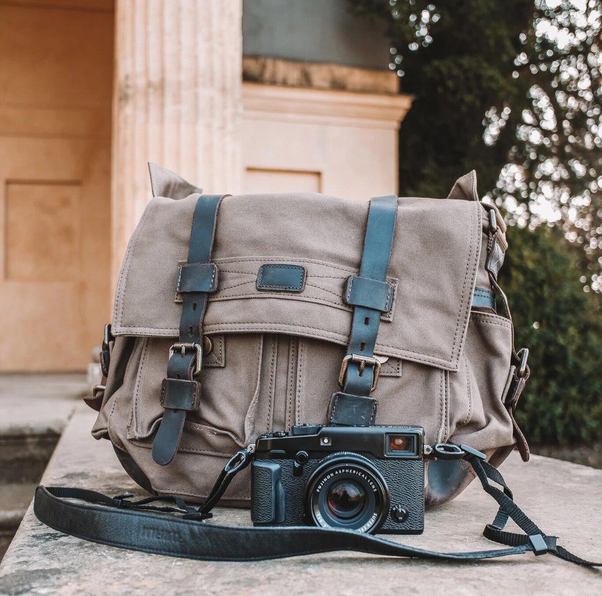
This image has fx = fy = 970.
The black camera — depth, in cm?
~78.7 cm
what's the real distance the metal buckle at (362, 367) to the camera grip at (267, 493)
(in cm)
~13.7 cm
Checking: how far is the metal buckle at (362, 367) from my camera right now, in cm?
~84.9 cm
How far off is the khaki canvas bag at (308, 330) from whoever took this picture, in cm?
~85.7 cm
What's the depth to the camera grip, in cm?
~80.4 cm
